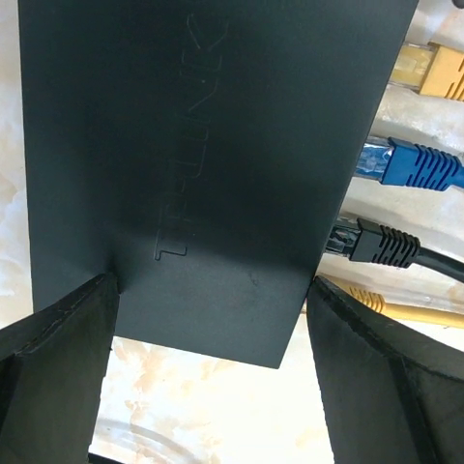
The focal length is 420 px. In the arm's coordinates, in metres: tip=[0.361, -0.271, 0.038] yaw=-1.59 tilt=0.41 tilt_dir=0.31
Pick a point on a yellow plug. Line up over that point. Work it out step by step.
Yellow plug: at (435, 70)
Going straight down, the gripper lands at: (208, 286)
Error right in the image ≈ 0.062 m
Error up in the image ≈ 0.074 m
Image right, in the arm's axes = (cos(yaw), sin(yaw)) = (cos(-1.59), sin(-1.59)) = (-0.019, -1.000)
Image up, in the arm's axes = (-sin(yaw), cos(yaw)) = (1.000, -0.019)
Move = error right × image right + error up × image up = 0.062 × (-0.019, -1.000) + 0.074 × (1.000, -0.019) = (0.073, -0.063) m
Goal = tip + move = (0.361, -0.271) + (0.073, -0.063) = (0.434, -0.334) m
Distance to move = √(0.073² + (-0.063)²) = 0.096 m
Lined up before moving (within 0.02 m)? 0.096 ≥ 0.02, so no
